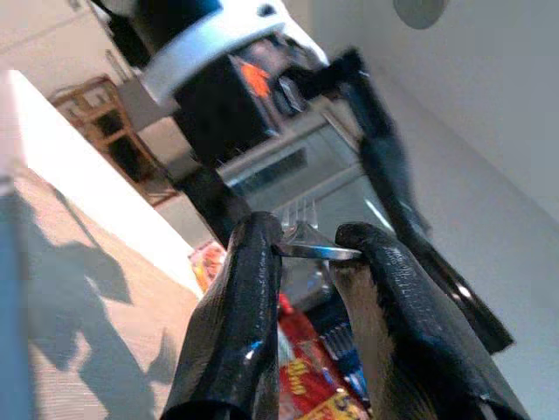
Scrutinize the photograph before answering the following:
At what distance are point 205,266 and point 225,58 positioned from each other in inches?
19.73

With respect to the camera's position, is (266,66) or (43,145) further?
(43,145)

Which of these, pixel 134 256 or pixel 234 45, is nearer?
pixel 234 45

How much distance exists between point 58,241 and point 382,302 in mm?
227

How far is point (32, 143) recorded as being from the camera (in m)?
0.27

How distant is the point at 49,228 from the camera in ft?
0.73

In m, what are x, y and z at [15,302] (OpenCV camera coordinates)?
(-0.140, 0.051, 0.186)

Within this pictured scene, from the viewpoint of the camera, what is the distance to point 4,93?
29.9cm

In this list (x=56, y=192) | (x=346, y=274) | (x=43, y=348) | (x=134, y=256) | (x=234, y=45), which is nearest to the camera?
(x=346, y=274)

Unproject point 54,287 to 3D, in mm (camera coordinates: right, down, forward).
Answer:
(-125, 45, 195)

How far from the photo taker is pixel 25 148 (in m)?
0.26

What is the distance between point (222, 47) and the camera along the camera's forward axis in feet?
0.36

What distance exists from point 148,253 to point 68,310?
19.0cm

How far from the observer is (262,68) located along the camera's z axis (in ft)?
0.40

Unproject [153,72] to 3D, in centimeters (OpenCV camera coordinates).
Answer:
(-4.1, -4.3, 11.4)

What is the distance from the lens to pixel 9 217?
0.715ft

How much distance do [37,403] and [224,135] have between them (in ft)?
0.47

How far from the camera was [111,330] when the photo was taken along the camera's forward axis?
22.2 cm

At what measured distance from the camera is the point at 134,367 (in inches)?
8.73

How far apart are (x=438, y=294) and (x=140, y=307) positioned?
0.26 m

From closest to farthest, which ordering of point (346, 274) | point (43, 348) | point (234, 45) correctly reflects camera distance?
point (346, 274)
point (234, 45)
point (43, 348)

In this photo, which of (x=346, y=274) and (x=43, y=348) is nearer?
(x=346, y=274)
